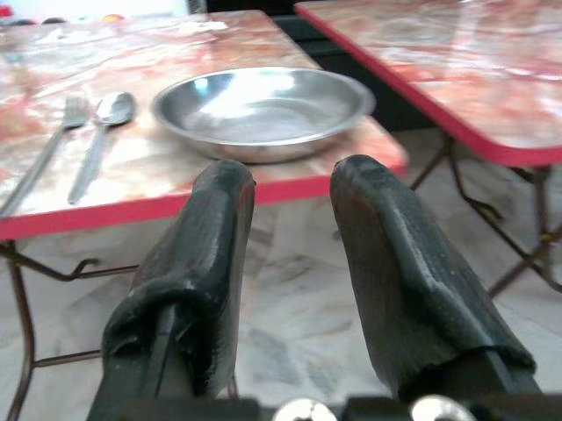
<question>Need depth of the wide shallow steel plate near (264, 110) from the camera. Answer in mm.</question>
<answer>328</answer>
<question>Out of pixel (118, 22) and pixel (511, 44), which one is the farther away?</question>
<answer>pixel (118, 22)</answer>
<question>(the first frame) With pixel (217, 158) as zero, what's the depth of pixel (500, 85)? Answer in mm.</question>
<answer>104</answer>
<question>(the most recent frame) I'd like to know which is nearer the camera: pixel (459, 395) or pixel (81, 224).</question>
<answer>pixel (459, 395)</answer>
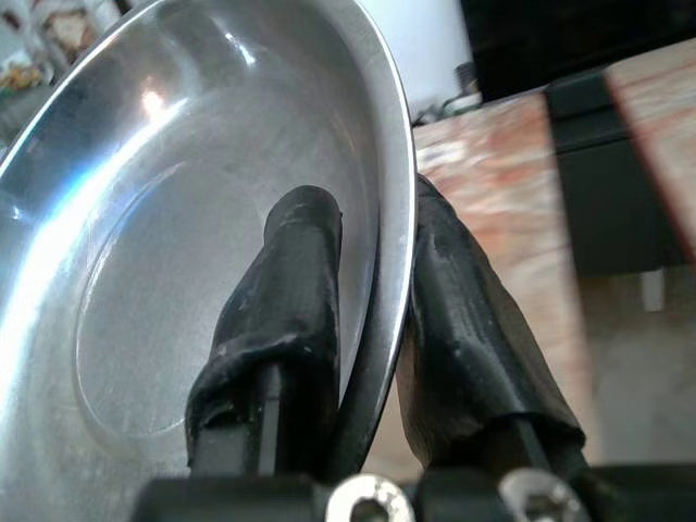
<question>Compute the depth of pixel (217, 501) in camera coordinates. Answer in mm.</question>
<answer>51</answer>
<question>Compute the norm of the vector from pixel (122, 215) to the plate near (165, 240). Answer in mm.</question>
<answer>38</answer>
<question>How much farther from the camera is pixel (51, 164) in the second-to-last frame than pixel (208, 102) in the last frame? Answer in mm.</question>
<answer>120</answer>
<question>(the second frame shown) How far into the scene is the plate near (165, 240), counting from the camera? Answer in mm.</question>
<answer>153</answer>
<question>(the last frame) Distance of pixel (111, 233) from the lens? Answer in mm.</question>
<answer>176</answer>
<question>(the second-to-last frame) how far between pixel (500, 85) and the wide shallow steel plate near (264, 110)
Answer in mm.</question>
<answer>253</answer>
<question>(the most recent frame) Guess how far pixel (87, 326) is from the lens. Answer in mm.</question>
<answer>160</answer>
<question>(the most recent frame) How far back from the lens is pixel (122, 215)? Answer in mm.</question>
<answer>176</answer>
